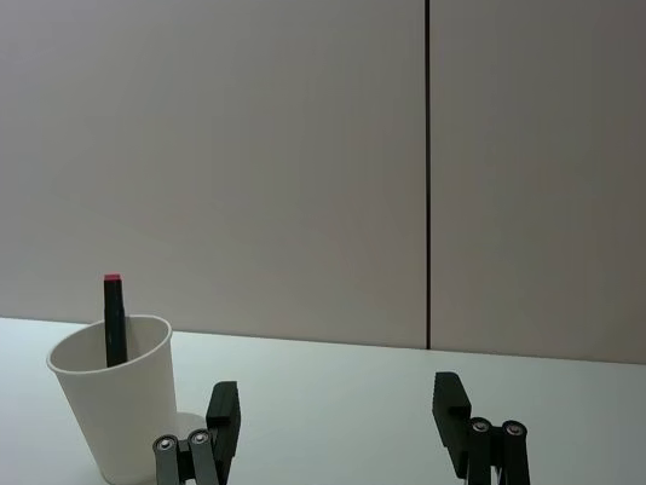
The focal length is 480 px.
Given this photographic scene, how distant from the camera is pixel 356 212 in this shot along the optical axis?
0.49 meters

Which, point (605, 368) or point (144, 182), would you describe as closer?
point (605, 368)

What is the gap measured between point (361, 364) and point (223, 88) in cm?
31.6

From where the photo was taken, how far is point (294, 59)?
0.45 meters

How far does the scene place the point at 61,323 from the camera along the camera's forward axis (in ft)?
2.08

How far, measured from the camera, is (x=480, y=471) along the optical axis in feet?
0.45

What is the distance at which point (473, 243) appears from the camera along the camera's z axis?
1.528 feet

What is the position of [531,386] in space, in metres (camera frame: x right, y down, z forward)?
(0.196, 0.135, 0.441)

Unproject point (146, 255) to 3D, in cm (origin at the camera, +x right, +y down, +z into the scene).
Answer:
(-21.2, 1.6, 57.4)

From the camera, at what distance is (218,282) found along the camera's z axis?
560 millimetres

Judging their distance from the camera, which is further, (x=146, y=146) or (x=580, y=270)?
(x=146, y=146)

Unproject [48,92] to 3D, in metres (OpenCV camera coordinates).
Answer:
(-0.305, -0.167, 0.532)

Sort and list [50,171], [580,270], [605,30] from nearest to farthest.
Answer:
1. [605,30]
2. [580,270]
3. [50,171]

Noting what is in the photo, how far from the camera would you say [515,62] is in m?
0.40

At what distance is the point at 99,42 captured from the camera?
498 mm

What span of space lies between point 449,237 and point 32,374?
477 millimetres

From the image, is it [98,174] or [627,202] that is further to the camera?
[98,174]

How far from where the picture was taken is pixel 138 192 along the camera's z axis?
21.55 inches

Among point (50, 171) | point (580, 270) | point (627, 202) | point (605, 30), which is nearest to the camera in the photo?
point (605, 30)

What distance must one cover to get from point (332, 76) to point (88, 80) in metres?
0.27

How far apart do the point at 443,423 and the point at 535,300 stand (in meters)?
0.35

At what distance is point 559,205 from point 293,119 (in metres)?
0.26

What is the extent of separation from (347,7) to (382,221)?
0.658ft
